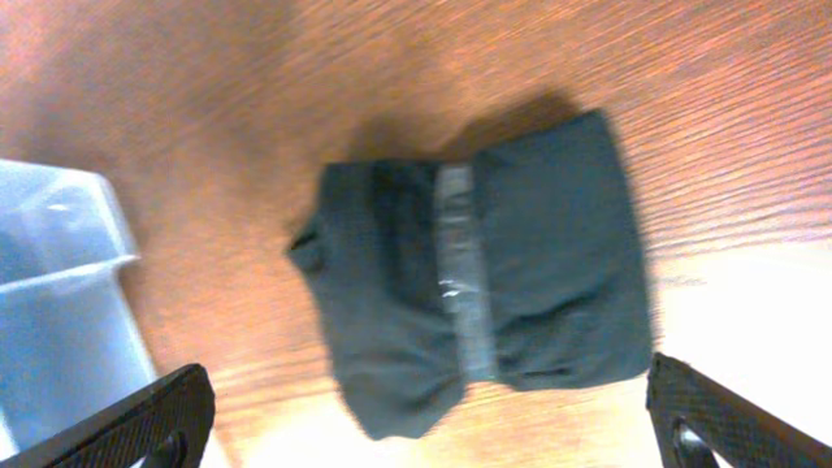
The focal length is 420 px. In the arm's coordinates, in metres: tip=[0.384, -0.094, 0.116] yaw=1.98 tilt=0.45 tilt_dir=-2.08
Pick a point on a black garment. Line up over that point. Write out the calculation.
Black garment: at (562, 247)
Spot straight below the gripper: (472, 297)
Offset right in the image ~ 0.036 m
Offset up in the image ~ 0.023 m
Image right, in the arm's axes = (cos(yaw), sin(yaw)) = (cos(1.98), sin(1.98)) = (-0.398, 0.917)
Image up, in the arm's axes = (-sin(yaw), cos(yaw)) = (-0.917, -0.398)
Move = offset right * image right + offset up * image up = 0.036 * (-0.398, 0.917) + 0.023 * (-0.917, -0.398) = (-0.035, 0.024) m
Target = tip + move = (0.384, -0.094) + (-0.035, 0.024) = (0.349, -0.070) m
Length of the move = sqrt((-0.035)**2 + 0.024**2) = 0.042 m
Lined up before the move (within 0.02 m)? 0.042 >= 0.02, so no
